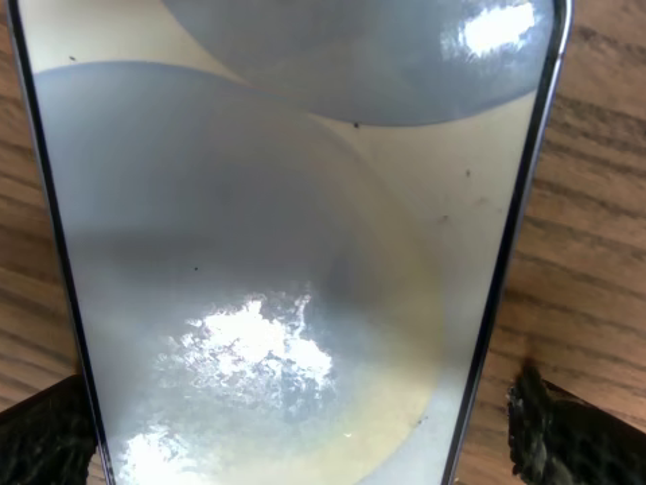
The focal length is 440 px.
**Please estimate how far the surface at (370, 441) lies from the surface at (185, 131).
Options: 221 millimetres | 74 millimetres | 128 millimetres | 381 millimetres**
74 millimetres

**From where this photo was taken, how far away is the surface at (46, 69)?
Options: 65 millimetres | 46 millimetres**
65 millimetres

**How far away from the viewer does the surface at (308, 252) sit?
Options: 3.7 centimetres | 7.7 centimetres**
7.7 centimetres

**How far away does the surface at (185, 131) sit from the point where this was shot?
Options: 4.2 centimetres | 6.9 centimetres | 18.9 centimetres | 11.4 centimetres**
6.9 centimetres

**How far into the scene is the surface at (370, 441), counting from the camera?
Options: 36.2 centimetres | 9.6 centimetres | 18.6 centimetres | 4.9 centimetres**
9.6 centimetres

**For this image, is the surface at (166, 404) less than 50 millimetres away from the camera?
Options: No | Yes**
No

